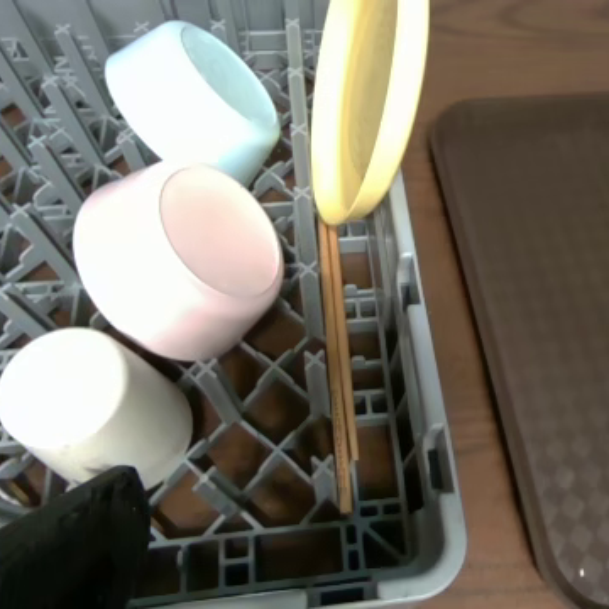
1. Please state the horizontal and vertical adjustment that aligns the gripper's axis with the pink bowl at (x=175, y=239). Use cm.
10.6 centimeters left / 2.0 centimeters down
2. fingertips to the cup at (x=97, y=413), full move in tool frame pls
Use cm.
12.7 centimeters left / 7.8 centimeters down / 12.5 centimeters forward
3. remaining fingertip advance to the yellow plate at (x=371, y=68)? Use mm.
337 millimeters
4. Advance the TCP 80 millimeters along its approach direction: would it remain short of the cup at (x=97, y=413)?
Yes
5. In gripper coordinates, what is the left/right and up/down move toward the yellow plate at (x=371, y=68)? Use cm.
1.0 centimeters left / 5.2 centimeters up
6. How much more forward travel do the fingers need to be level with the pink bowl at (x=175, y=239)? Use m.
0.193 meters
